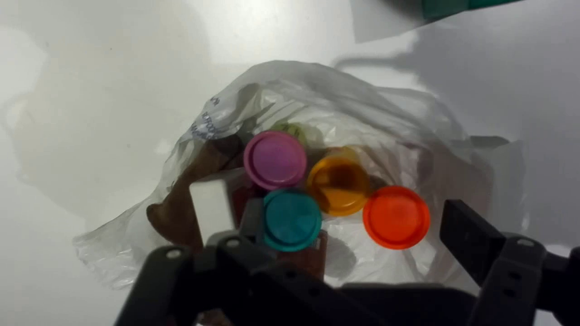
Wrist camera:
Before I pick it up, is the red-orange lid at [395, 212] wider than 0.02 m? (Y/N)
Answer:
Y.
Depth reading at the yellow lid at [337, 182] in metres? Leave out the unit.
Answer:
0.262
